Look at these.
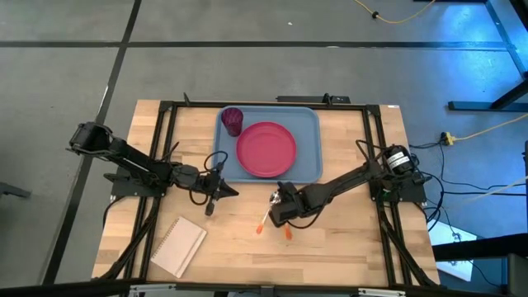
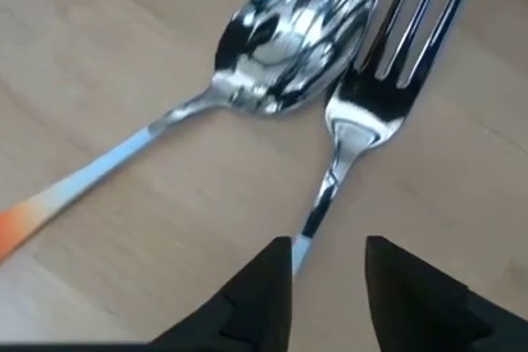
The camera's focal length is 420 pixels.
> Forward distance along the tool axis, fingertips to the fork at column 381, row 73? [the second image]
Approx. 27 millimetres
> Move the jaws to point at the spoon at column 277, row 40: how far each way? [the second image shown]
Left by 15 millimetres, up by 52 millimetres
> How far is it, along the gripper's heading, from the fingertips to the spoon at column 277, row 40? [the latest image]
Approx. 21 millimetres
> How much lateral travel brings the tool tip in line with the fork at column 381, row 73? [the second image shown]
Right by 14 millimetres
